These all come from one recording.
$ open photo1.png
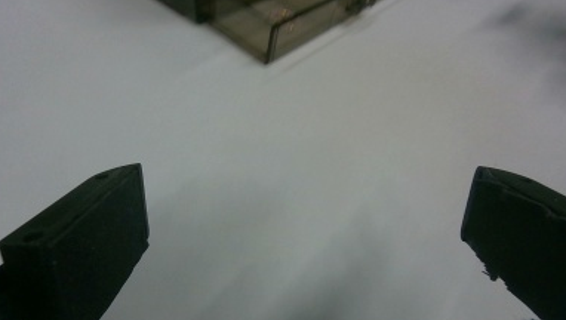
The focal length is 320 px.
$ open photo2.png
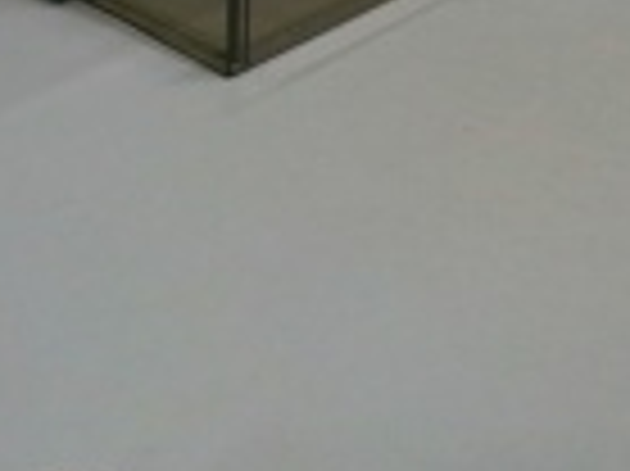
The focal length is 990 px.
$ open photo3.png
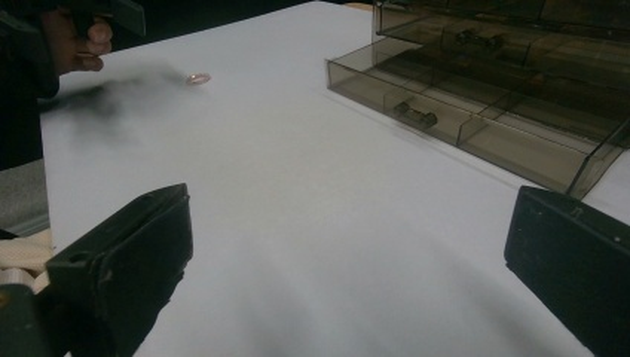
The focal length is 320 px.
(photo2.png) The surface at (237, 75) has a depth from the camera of 28.2 cm.
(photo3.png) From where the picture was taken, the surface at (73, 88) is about 39.6 cm away.
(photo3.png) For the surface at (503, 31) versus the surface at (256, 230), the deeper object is the surface at (503, 31).
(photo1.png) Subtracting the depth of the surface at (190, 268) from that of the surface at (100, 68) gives 6.8 cm.
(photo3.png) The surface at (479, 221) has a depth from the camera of 18.1 cm.
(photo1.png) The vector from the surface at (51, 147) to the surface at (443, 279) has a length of 20.7 cm.
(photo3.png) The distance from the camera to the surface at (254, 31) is 50.1 cm.
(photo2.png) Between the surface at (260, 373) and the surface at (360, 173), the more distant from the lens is the surface at (360, 173).
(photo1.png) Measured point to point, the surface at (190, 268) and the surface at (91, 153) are 8.4 cm apart.
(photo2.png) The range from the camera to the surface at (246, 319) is 20.4 cm.
